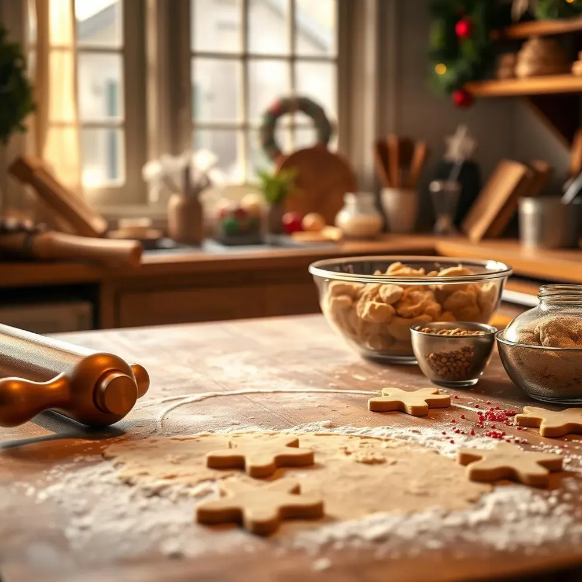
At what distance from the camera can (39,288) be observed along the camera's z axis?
111 inches

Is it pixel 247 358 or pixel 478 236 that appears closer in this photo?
pixel 247 358

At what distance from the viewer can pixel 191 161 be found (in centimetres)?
323

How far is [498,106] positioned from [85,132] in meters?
1.80

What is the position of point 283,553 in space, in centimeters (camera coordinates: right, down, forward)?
(-1, 20, 68)

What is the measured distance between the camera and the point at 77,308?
2613mm

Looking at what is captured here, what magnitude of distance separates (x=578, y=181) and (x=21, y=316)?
1.85 metres

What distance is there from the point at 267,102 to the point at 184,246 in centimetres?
88

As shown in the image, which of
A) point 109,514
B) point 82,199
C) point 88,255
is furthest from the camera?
point 82,199

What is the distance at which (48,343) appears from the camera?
1075mm

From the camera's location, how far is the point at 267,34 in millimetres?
3680

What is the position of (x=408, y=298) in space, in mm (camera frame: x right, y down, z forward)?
(170, 11, 1299)

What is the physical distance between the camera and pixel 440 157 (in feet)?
12.8

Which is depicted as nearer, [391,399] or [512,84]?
[391,399]

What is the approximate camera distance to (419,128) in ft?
12.6

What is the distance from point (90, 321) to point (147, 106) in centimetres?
119

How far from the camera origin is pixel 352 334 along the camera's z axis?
1.33 meters

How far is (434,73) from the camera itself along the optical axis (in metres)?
3.68

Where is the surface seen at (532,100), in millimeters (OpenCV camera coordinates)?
(935, -738, 3475)

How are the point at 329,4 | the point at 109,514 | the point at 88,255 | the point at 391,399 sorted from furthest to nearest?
the point at 329,4 > the point at 88,255 > the point at 391,399 > the point at 109,514

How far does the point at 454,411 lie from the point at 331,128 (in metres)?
2.69

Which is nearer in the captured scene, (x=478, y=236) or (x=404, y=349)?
(x=404, y=349)

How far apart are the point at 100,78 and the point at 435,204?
4.54 feet
